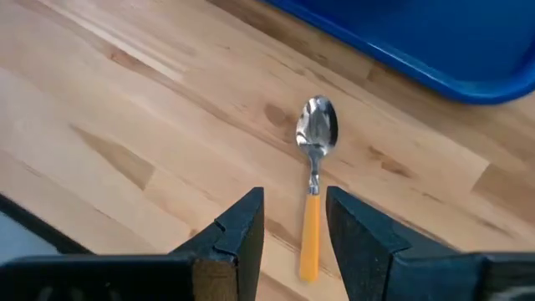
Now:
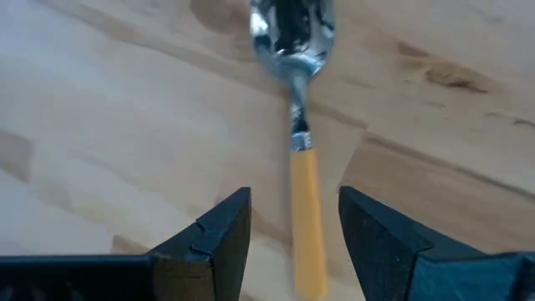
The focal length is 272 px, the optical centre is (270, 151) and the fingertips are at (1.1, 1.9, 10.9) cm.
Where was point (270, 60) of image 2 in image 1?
[303, 144]
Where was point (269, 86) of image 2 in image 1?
[300, 157]
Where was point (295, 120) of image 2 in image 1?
[312, 178]
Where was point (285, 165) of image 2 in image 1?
[303, 202]
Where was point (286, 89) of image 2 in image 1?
[309, 160]
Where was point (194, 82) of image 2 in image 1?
[259, 149]
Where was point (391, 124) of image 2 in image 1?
[361, 187]
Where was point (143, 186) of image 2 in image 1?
[216, 202]
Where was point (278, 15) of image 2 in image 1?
[309, 122]
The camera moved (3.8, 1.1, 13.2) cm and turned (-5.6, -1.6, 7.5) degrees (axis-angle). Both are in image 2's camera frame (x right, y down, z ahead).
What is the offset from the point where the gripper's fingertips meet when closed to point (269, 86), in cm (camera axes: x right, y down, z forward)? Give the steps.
In image 1: (300, 157)
Lens distortion: small
With the camera's turn undone = (300, 157) rotated by (5.6, 1.6, -7.5) degrees = (307, 126)
Parallax in y = 126 - 86 = 40 px
Pixels from centre = 126 - 151 = -25 px
Depth = (focal length * move down - pixels from centre * move ahead) / parallax = (272 * 1.1 - (-25) * 13.2) / 40 = (299.2 - (-330)) / 40 = 629.2 / 40 = 15.7 cm
Right of the camera = (x - centre x) * depth / focal length = (269 - 270) * 15.7 / 272 = -0.1 cm
Down from the camera = (y - centre y) * depth / focal length = (86 - 151) * 15.7 / 272 = -3.8 cm
Offset = (right, down, depth) - fingertips = (-0.1, -3.8, 15.7) - (1.1, 1.9, 10.9) = (-1.2, -5.7, 4.8) cm
Is that point where the fingertips would close? no
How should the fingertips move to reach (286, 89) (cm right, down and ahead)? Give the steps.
In image 1: (309, 160)
Lens distortion: small
With the camera's turn undone = (309, 160) rotated by (5.6, 1.6, -7.5) degrees = (316, 128)
Parallax in y = 128 - 89 = 39 px
Pixels from centre = 128 - 151 = -23 px
Depth = (focal length * move down - pixels from centre * move ahead) / parallax = (272 * 1.1 - (-23) * 13.2) / 39 = (299.2 - (-303.6)) / 39 = 602.8 / 39 = 15.5 cm
Right of the camera = (x - centre x) * depth / focal length = (286 - 270) * 15.5 / 272 = 0.9 cm
Down from the camera = (y - centre y) * depth / focal length = (89 - 151) * 15.5 / 272 = -3.5 cm
Offset = (right, down, depth) - fingertips = (0.9, -3.5, 15.5) - (1.1, 1.9, 10.9) = (-0.2, -5.4, 4.6) cm
Is that point where the fingertips would close? no
